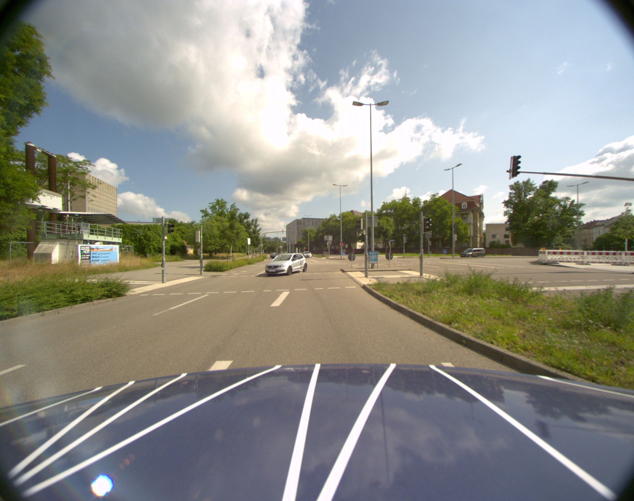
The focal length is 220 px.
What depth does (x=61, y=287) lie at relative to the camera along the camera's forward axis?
6.64 metres

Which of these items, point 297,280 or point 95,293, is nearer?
point 95,293

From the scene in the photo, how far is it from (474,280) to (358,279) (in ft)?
18.4

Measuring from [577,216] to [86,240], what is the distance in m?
93.4

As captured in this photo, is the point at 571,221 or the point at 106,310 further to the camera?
the point at 571,221

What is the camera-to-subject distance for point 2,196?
33.1ft

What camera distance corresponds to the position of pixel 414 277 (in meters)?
12.3

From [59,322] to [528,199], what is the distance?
90.2 metres

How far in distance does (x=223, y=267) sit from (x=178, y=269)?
4834 mm

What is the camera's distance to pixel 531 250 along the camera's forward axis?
60344mm

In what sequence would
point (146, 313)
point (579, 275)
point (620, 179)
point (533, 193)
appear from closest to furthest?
point (146, 313) < point (579, 275) < point (620, 179) < point (533, 193)

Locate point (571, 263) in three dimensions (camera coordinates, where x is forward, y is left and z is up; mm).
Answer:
(19422, -22119, -941)

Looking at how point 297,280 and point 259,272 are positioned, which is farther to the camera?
point 259,272

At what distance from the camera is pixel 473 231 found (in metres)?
74.3

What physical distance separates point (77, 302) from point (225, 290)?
4.51 m

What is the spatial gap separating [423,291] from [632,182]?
15.9 m

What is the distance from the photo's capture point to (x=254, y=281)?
42.4 feet

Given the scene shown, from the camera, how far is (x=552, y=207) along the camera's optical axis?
7169 centimetres

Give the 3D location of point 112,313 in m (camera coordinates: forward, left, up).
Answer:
(6.55, 6.06, -1.79)

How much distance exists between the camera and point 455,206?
2566 inches

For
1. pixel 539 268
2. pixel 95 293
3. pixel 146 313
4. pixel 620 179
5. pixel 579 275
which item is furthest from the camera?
pixel 539 268

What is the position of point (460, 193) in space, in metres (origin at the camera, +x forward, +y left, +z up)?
(79.91, -51.14, 21.45)

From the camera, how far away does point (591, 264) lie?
19018 mm
